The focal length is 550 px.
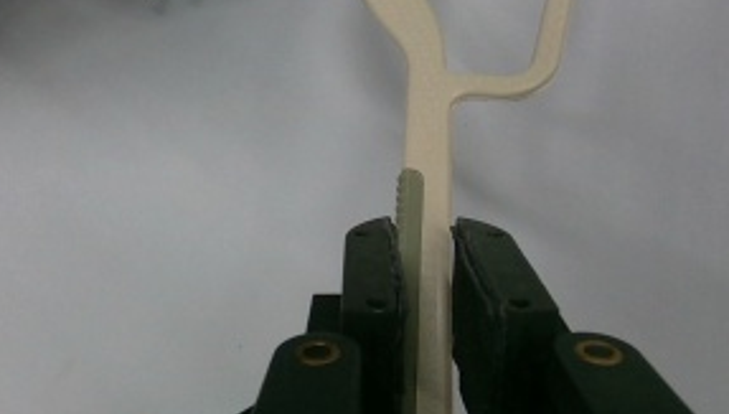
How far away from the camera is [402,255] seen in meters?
0.095

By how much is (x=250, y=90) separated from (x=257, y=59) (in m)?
0.012

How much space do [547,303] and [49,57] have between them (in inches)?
8.05

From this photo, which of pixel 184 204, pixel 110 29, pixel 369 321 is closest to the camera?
pixel 369 321

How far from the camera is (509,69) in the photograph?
174mm

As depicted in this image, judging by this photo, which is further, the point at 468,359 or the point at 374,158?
the point at 374,158

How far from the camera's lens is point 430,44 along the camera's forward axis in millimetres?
121

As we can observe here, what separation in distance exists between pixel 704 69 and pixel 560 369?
13.9cm

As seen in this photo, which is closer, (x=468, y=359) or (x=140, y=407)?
(x=468, y=359)

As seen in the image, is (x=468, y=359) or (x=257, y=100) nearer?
(x=468, y=359)

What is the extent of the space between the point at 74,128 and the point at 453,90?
14.3 cm

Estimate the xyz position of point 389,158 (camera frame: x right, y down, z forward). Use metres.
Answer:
(0.008, -0.015, 0.171)

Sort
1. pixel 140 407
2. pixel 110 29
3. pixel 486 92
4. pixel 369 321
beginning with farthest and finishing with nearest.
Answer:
pixel 110 29 > pixel 140 407 > pixel 486 92 > pixel 369 321

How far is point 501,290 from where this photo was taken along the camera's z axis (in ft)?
0.251

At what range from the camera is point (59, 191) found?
0.607 ft

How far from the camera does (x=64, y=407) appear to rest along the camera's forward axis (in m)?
0.159

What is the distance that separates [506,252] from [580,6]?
0.125 metres

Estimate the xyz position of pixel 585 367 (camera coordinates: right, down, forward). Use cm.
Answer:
(2.7, 1.9, 6.5)

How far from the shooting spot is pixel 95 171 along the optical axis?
185 millimetres

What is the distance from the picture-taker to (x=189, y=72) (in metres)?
0.194

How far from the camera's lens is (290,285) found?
0.529 feet

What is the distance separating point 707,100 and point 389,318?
5.43 inches

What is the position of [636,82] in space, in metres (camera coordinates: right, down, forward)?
(0.082, -0.038, 0.167)
